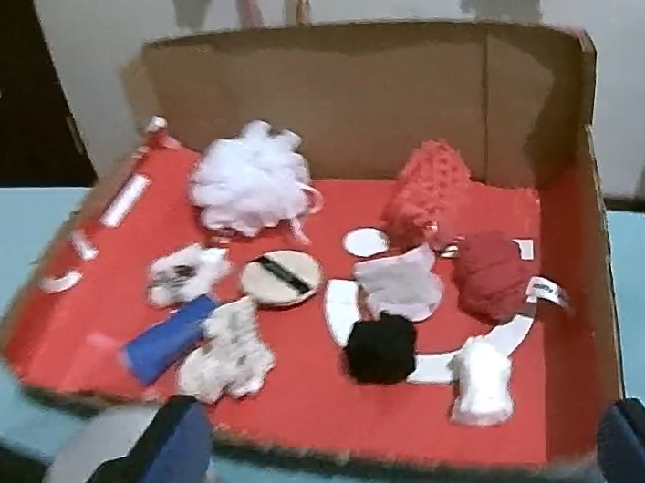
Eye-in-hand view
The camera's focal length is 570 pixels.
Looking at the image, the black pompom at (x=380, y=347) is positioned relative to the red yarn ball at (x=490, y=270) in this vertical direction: down.
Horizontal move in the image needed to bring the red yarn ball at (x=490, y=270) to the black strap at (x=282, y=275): left.
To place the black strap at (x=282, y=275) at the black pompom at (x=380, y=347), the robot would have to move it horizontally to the right in the image.
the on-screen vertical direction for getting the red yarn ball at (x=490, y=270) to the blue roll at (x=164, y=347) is down
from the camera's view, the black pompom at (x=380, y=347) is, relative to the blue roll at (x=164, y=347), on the right.
